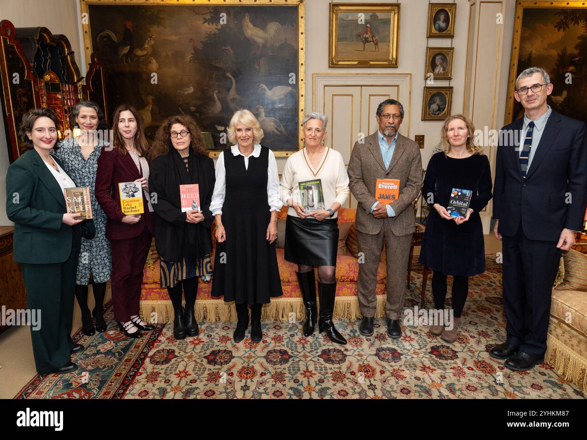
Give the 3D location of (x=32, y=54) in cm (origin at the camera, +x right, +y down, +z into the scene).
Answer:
(-275, -175, 388)

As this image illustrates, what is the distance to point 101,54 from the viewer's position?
656 cm

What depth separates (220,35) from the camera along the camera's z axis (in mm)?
6603

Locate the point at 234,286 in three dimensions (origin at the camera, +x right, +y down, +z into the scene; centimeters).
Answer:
(-51, 57, 317)

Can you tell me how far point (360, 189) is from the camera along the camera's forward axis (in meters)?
3.17

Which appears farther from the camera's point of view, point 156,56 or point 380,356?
point 156,56

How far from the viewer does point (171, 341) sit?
11.0ft

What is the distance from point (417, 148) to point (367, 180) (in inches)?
19.3

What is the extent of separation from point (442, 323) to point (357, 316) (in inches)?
32.4

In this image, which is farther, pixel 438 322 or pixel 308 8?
pixel 308 8

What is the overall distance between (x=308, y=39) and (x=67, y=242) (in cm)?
566

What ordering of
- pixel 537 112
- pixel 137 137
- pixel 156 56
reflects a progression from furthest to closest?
pixel 156 56 → pixel 137 137 → pixel 537 112

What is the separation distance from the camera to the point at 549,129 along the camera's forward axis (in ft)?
8.59

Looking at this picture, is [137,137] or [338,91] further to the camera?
[338,91]

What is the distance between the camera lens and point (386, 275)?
12.1 ft

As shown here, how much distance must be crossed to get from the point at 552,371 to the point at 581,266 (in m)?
0.86

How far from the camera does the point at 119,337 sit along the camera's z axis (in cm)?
343

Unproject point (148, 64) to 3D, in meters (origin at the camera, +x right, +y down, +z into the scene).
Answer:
(-2.62, -2.81, 6.63)

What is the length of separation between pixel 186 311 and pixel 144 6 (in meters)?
5.70

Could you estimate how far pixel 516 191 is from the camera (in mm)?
2775

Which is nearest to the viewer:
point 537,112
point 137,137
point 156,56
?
point 537,112

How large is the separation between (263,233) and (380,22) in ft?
17.8

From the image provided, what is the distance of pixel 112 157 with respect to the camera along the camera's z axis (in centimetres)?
303
